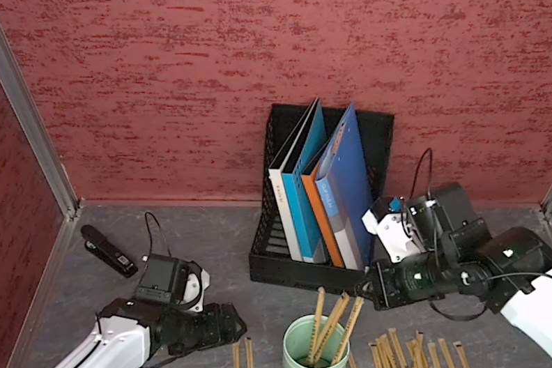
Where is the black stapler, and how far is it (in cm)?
(95, 240), 111.0 cm
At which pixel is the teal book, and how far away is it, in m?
(302, 198), 0.896 m
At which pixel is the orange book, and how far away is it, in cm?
(309, 180), 86.7 cm
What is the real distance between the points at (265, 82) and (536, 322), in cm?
71.0
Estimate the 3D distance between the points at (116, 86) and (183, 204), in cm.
33.0
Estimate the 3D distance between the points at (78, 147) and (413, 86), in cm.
74.1
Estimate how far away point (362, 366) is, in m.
0.964
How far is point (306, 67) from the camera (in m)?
0.974
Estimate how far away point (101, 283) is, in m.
1.081
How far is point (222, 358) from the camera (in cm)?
97.2
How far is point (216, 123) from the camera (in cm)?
107.7
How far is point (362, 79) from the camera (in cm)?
99.1
